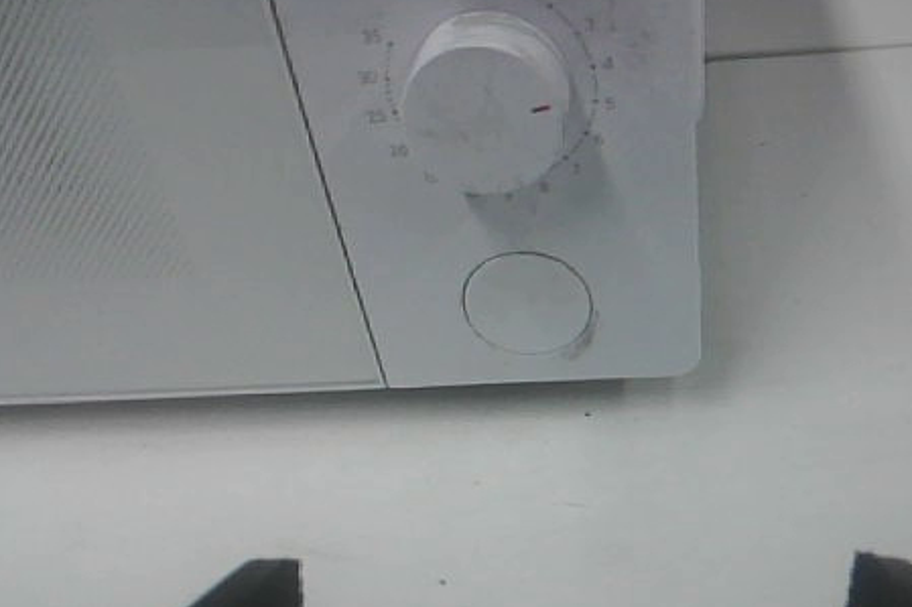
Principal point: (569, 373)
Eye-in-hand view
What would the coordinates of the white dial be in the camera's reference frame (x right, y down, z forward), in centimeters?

(-1.7, -6.0, 21.9)

